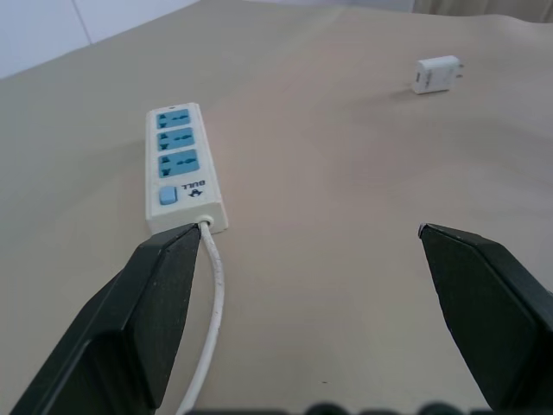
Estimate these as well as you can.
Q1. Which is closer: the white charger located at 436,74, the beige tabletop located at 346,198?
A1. beige tabletop

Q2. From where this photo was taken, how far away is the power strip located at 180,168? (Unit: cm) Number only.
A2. 27.4

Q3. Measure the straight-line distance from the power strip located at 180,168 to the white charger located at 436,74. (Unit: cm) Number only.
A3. 33.1

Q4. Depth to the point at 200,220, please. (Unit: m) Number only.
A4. 0.255

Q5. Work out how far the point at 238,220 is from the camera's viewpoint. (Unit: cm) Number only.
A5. 28.2

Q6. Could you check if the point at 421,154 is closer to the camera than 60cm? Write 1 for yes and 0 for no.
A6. 1

